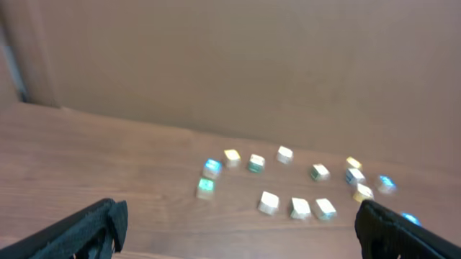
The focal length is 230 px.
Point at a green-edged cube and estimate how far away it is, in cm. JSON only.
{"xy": [205, 188], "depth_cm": 48.9}
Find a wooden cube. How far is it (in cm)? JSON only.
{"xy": [268, 207], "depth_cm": 49.0}
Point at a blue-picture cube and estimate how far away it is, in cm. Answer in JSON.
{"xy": [212, 168], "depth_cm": 54.0}
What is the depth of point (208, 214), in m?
0.47
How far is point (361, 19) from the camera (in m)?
0.53
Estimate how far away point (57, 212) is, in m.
0.42
